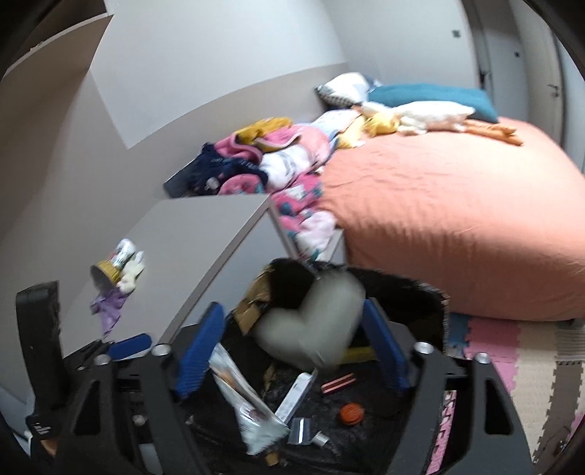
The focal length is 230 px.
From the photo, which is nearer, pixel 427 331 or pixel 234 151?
pixel 427 331

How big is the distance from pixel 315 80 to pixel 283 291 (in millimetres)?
1704

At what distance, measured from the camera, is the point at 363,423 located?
30.8 cm

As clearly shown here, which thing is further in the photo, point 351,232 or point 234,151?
point 351,232

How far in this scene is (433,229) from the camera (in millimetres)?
608

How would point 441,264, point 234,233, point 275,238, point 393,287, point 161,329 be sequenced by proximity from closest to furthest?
1. point 161,329
2. point 393,287
3. point 234,233
4. point 275,238
5. point 441,264

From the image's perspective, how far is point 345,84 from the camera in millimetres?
1415

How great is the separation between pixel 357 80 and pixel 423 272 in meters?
1.643

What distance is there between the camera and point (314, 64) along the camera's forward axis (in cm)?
137.1

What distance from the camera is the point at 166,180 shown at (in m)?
0.677

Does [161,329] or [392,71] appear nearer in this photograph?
[161,329]

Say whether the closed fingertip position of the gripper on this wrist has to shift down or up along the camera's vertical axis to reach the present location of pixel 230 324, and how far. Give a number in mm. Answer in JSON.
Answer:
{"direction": "down", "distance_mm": 97}

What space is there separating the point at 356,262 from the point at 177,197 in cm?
69.9

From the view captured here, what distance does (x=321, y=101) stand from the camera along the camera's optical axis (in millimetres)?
1520

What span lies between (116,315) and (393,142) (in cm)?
132.4

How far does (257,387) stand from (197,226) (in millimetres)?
362

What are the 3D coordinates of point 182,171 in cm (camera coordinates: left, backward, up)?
(40.5, -71.4, 27.1)

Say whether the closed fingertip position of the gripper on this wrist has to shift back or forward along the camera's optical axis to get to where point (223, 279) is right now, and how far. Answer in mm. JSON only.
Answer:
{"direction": "forward", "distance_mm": 207}

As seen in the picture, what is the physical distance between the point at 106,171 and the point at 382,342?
772 millimetres

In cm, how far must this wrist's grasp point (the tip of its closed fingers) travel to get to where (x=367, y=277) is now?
22.9

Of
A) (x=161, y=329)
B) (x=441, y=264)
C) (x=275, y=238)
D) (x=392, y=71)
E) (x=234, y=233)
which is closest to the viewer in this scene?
(x=161, y=329)

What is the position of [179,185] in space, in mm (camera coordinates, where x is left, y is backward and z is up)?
(411, -717, 217)

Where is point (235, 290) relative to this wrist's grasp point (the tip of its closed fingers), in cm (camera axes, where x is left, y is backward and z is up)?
(9.9, -23.3, -3.9)

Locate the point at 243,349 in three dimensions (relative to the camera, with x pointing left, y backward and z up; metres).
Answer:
(0.092, -0.375, -0.192)

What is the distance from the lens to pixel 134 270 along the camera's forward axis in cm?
35.6

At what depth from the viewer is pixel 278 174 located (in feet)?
2.424

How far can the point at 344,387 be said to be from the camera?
1.233 ft
